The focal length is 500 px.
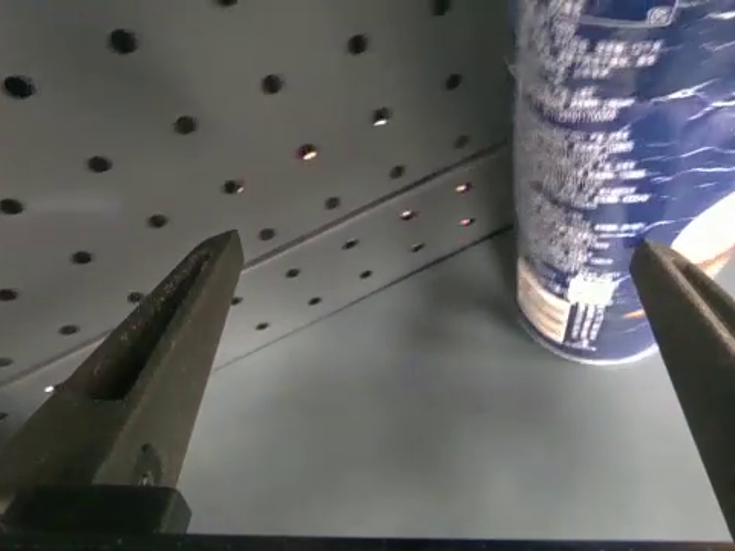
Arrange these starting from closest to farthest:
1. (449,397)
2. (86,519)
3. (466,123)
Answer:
(86,519)
(466,123)
(449,397)

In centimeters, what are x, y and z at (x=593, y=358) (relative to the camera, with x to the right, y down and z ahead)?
(8.4, 3.1, 18.1)

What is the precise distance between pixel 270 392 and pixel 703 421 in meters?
0.159

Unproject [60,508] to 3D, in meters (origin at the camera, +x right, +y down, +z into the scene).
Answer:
(-0.039, 0.029, 0.064)

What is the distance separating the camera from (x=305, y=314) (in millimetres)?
215

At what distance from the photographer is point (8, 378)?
0.591 ft

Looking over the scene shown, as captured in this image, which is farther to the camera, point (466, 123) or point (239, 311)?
point (239, 311)

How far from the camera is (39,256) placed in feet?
0.479

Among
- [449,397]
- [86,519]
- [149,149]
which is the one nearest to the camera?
[86,519]

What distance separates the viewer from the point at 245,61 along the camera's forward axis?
12.4cm

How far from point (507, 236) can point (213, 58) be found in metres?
0.147

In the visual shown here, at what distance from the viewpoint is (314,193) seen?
6.53 inches

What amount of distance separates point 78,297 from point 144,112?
71mm

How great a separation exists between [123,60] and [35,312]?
0.299 ft

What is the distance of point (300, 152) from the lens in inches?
5.94

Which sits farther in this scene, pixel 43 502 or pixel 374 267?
pixel 374 267

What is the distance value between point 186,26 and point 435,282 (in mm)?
139

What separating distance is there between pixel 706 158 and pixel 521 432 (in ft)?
0.369

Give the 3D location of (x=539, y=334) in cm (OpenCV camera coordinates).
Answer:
(6.6, 2.2, 18.7)

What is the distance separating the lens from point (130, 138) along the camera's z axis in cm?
12.9

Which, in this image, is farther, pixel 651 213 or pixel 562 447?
pixel 562 447

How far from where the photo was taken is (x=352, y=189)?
17.0cm

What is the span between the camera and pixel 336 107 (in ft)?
0.469
